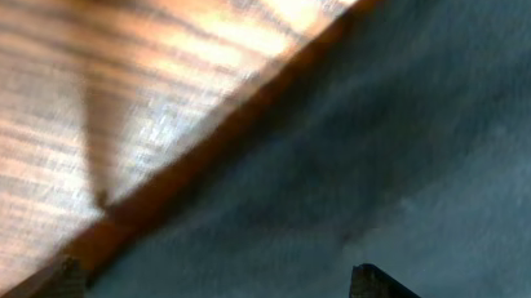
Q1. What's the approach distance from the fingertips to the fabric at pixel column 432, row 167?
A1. The fabric at pixel column 432, row 167 is 1.4 cm ahead.

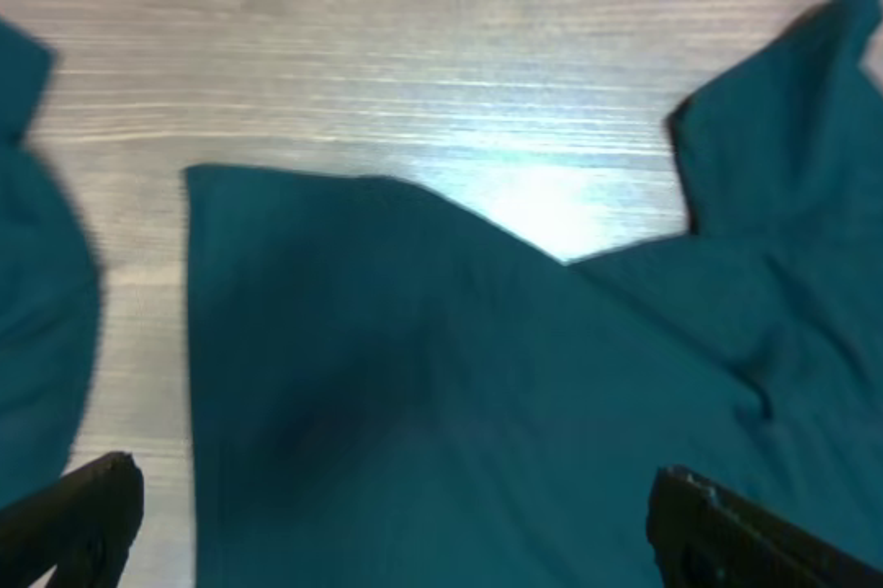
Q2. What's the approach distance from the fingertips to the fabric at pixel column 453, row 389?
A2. The fabric at pixel column 453, row 389 is 23.3 cm ahead.

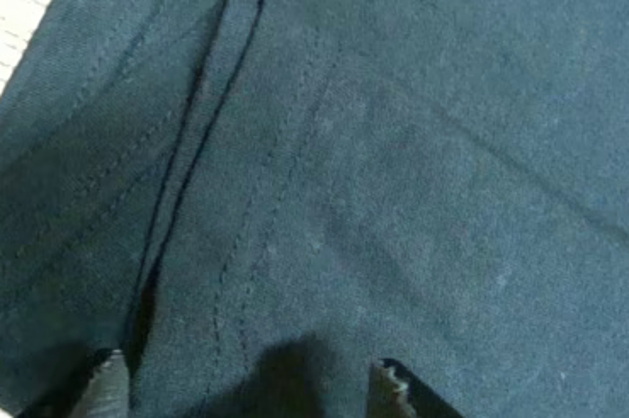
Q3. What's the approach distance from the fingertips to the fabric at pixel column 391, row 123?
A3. The fabric at pixel column 391, row 123 is 5.7 cm ahead.

